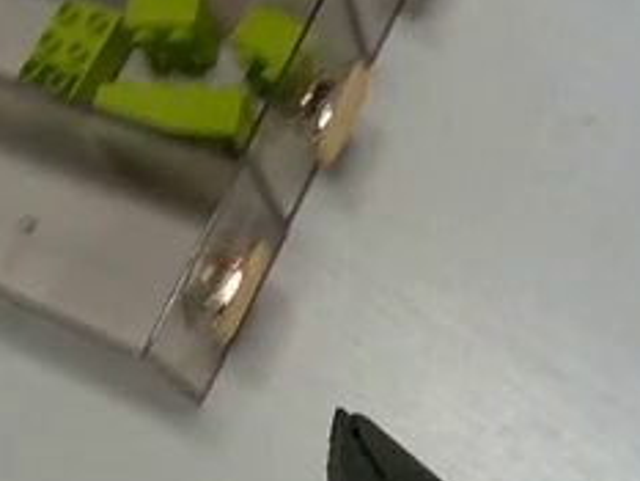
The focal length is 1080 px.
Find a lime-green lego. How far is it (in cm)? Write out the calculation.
Position in the image: (81, 48)
Edges: (45, 33), (118, 70)
Apparent size = √((118 − 45)² + (70 − 33)²) = 82 px
Physical size ≈ 3.6 cm
Depth = focal length × physical size ÷ apparent size = 1080 × 3.6 ÷ 82 = 47.4 cm
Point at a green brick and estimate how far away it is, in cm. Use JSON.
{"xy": [174, 108], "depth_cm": 42.8}
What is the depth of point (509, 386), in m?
0.387
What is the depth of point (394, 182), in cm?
42.7
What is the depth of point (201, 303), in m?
0.384
